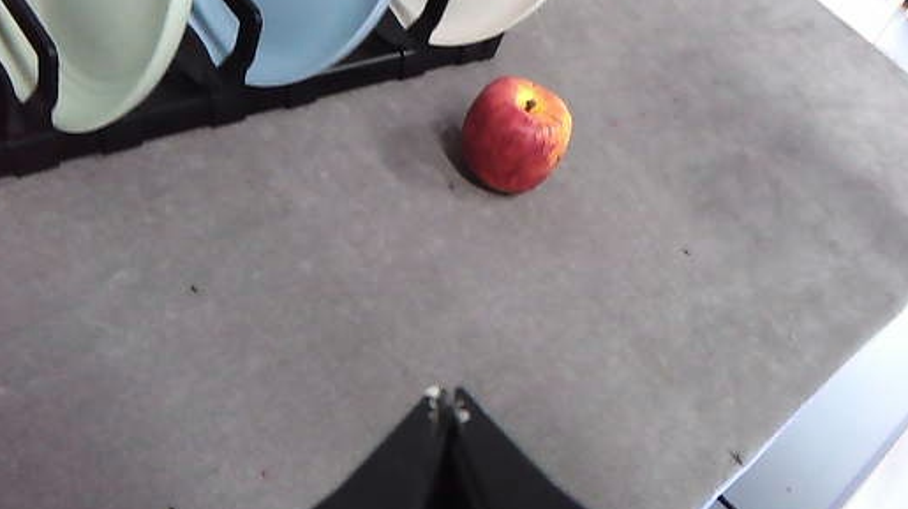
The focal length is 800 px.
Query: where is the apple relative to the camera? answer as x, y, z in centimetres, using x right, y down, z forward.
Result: [4.5, -8.5, 51.2]
